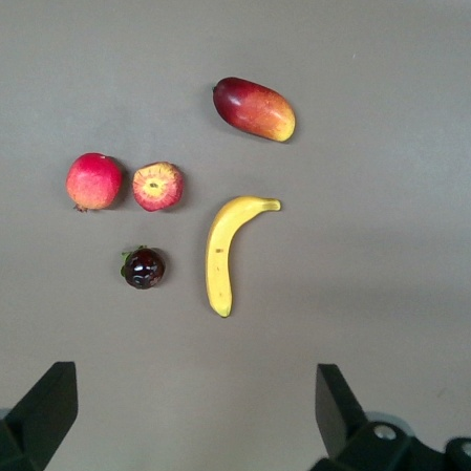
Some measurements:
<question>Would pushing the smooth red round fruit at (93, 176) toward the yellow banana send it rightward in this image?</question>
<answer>Yes.</answer>
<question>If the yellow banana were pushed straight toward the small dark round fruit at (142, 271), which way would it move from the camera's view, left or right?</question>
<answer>Left.</answer>
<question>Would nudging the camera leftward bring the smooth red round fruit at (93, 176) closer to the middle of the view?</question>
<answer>Yes.</answer>
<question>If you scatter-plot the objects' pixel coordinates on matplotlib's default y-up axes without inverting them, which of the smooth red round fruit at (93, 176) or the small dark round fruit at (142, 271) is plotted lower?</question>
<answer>The smooth red round fruit.</answer>
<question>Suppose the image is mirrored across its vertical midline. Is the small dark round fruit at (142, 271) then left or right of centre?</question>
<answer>Right.</answer>
